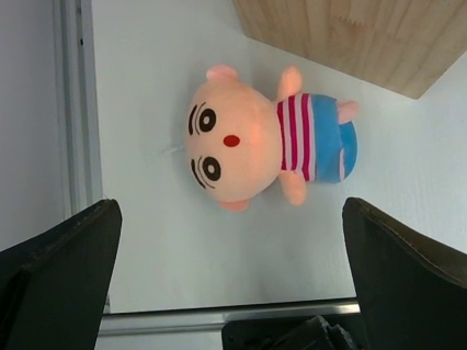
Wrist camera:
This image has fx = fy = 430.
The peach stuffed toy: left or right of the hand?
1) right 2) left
1)
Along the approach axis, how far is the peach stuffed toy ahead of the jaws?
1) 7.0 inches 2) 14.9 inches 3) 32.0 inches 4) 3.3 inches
1)
